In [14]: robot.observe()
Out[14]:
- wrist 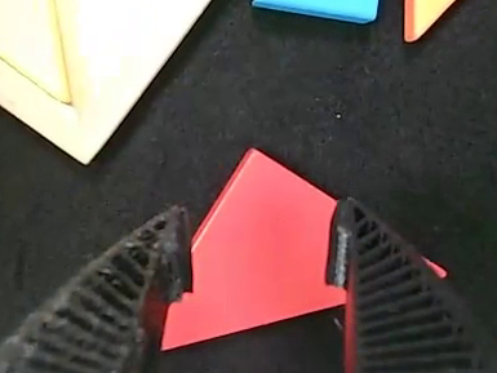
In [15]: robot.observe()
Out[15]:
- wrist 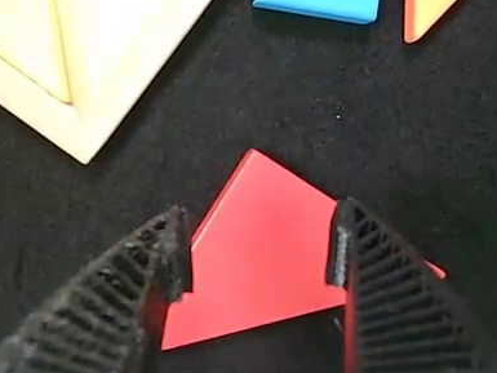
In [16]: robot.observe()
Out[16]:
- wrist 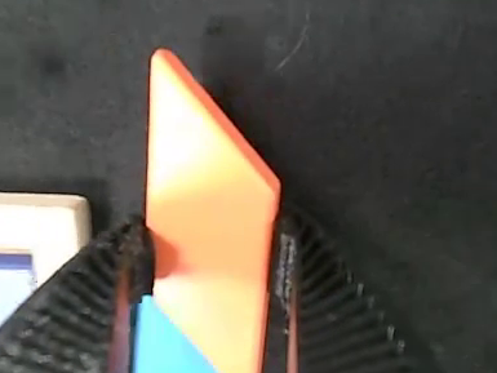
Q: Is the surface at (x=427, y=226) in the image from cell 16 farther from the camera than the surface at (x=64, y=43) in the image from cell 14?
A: No
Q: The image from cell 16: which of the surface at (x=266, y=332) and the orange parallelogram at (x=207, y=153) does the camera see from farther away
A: The surface at (x=266, y=332)
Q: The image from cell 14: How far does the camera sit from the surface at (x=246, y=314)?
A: 16.9 cm
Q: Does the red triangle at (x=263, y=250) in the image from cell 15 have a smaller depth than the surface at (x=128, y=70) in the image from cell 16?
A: No
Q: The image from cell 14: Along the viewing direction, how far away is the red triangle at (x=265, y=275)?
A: 16.8 cm
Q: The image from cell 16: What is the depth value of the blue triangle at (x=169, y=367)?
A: 14.5 cm
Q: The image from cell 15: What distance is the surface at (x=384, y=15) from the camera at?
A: 16.8 cm
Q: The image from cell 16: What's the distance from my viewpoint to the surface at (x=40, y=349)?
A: 9.0 cm
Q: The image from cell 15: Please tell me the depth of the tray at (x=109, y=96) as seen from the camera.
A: 16.0 cm
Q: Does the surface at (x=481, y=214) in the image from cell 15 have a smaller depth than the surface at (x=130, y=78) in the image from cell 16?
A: No
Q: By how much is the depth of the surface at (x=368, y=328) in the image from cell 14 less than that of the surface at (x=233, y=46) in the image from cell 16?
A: 3.0 cm
